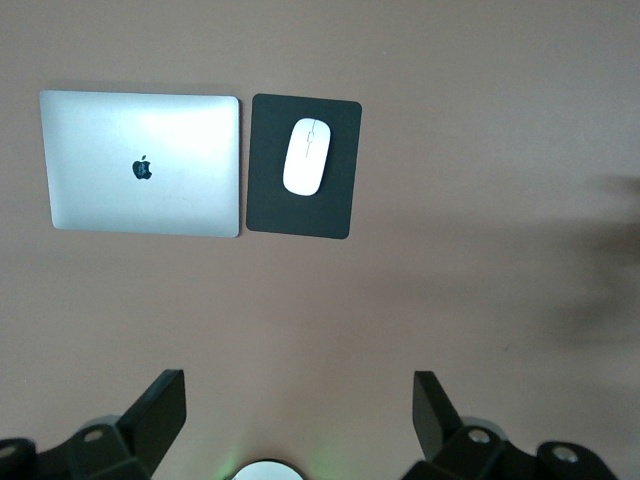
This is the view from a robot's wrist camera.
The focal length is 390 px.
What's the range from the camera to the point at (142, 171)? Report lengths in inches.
Approximately 23.5 inches.

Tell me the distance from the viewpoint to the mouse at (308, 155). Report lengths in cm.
The depth is 57.0 centimeters.

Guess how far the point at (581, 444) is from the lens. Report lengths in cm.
Looks like 67.7 centimeters.

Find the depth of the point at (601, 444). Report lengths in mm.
Around 675 millimeters.

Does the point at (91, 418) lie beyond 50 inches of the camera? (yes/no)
No.

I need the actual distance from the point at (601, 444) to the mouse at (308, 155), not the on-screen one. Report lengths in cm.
The distance is about 71.0 centimeters.

